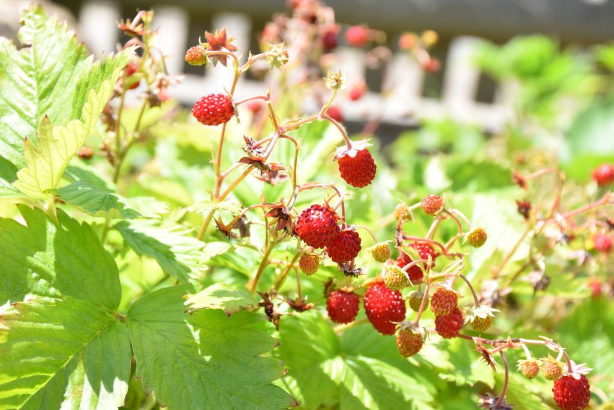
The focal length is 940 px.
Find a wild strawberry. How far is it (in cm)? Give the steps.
Pixel: (384, 307)
Edges: (376, 282), (392, 334)
Size in the image = √((392 - 376)² + (334 - 282)²) = 54 px
Physical size ≈ 1.5 cm
Distance from the camera = focal length × physical size / size in the image = 940 × 1.5 / 54 = 26.1 cm
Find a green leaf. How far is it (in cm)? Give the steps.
Pixel: (63, 139)
Edges: (23, 191), (132, 51)
Size in the image = √((132 - 23)² + (191 - 51)²) = 177 px
Physical size ≈ 4.8 cm
Distance from the camera = focal length × physical size / size in the image = 940 × 4.8 / 177 = 25.5 cm
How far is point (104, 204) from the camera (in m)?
0.259
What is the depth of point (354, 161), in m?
0.250
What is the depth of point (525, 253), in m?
0.316
